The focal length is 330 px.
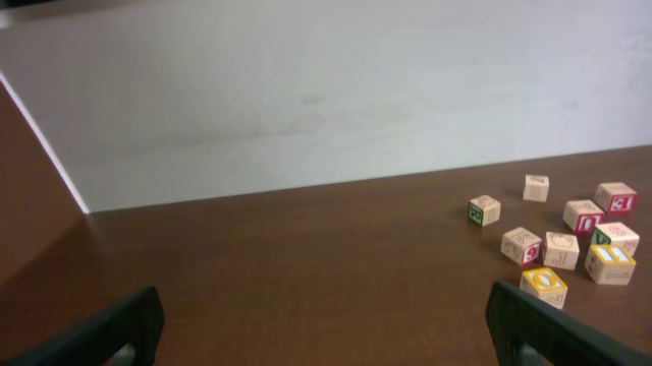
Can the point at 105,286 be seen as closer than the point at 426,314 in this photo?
No

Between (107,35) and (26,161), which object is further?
(26,161)

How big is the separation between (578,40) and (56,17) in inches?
33.04

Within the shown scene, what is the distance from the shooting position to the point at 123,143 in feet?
2.08

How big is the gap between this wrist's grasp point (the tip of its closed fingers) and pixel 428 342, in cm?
29.0

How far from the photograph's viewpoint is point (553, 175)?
1.880ft

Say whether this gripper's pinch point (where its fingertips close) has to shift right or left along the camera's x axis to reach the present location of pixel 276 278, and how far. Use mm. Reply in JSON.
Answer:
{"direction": "left", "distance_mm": 68}

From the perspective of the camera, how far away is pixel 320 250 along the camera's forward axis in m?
0.49

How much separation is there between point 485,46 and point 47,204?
33.10 inches

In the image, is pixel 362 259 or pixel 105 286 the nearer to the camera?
pixel 362 259

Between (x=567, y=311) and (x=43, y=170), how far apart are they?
85.9cm

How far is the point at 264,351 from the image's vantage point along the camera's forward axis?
0.35 metres

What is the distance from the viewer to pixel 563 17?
51.0 cm

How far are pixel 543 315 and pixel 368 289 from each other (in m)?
0.35

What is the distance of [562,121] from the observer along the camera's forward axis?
0.59 metres

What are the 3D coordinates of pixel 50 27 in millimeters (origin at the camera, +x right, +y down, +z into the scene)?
(-451, -255, 534)

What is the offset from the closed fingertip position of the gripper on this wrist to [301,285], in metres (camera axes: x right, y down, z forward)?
(-0.033, 0.098, 0.335)

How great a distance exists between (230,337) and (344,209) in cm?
27.5

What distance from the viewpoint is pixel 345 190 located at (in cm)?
63.4

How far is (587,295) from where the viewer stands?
0.35 metres

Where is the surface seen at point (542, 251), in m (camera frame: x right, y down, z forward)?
(0.265, 0.084, 0.403)

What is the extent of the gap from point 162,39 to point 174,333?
17.80 inches

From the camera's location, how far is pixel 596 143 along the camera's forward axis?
615 millimetres

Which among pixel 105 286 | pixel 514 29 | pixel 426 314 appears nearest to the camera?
pixel 426 314

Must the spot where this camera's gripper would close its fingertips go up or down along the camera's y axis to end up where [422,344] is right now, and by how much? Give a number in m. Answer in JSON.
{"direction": "down", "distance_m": 0.129}

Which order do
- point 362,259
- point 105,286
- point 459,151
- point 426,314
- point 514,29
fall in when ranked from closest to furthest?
1. point 426,314
2. point 362,259
3. point 105,286
4. point 514,29
5. point 459,151

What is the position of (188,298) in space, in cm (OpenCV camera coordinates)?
(-18.4, 15.3, 43.9)
